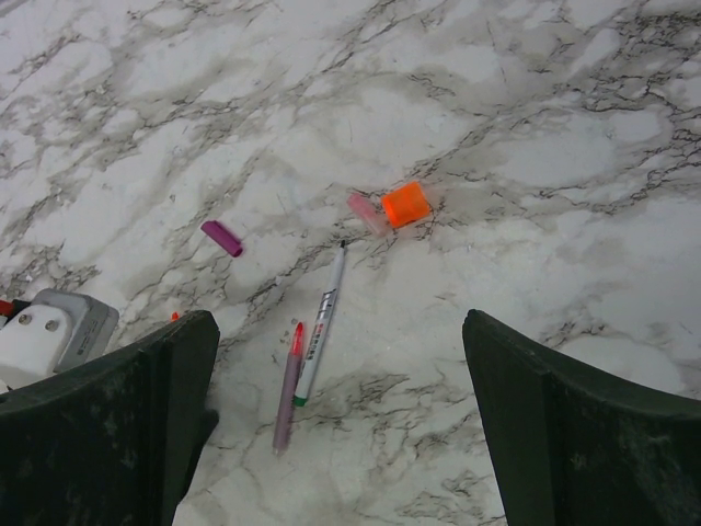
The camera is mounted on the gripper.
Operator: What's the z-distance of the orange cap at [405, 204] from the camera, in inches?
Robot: Its depth is about 12.7 in.
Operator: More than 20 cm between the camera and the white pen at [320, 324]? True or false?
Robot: True
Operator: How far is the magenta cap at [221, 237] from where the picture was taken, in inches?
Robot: The magenta cap at [221, 237] sits about 14.5 in away.
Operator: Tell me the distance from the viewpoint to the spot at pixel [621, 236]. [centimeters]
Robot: Roughly 29.5 cm from the viewpoint.
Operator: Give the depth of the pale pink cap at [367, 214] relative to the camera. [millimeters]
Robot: It's about 334 mm away.
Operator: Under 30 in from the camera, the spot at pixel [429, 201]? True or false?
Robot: True
